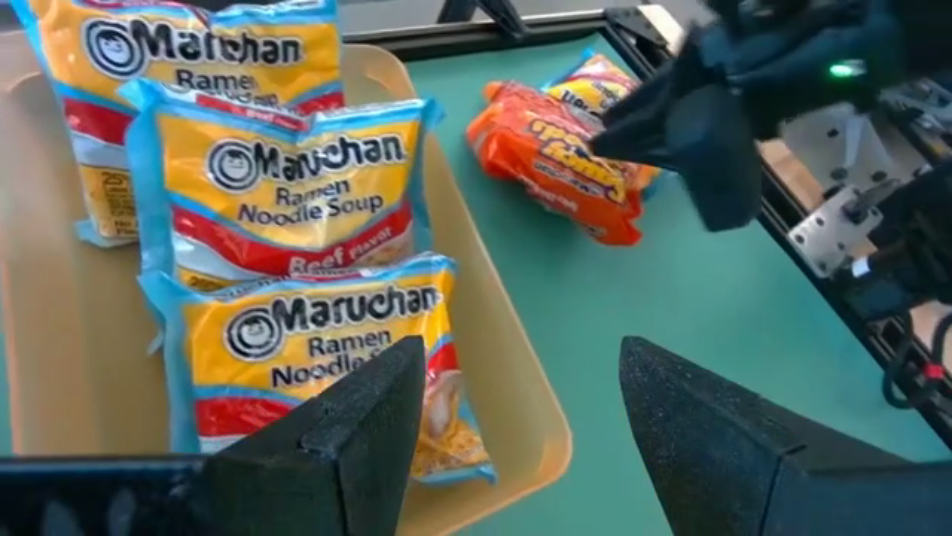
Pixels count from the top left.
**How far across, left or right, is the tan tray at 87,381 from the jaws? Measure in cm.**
18.1 left

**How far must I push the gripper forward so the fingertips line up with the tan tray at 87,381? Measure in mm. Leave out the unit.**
81

